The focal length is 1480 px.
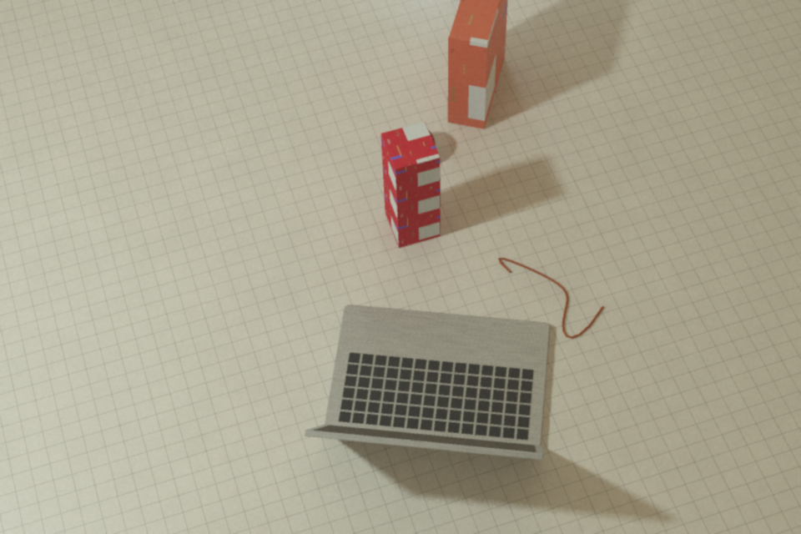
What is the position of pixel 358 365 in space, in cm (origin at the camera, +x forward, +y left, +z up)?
(210.4, 6.0, -13.9)

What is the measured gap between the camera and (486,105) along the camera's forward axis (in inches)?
91.39

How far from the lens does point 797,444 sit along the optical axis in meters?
2.033

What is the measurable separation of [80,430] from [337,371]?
1.207 feet

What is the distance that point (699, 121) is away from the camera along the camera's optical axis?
234.9 centimetres

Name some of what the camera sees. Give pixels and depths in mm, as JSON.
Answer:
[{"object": "laptop", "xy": [439, 382], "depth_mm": 2086}]

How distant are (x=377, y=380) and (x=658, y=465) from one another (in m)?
0.406

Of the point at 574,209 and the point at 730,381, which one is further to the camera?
the point at 574,209

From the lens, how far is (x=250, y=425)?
2.069m

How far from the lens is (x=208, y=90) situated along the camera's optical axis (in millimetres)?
2408

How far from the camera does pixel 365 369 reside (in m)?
2.100

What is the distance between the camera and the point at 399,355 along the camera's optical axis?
83.13 inches

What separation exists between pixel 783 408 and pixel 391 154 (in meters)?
0.652

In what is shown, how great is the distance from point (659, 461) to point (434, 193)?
1.626 feet

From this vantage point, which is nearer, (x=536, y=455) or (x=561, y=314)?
(x=536, y=455)

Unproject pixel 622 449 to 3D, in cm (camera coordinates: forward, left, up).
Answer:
(203.6, -30.4, -25.1)

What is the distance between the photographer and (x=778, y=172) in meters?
2.290

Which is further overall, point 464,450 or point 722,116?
point 722,116
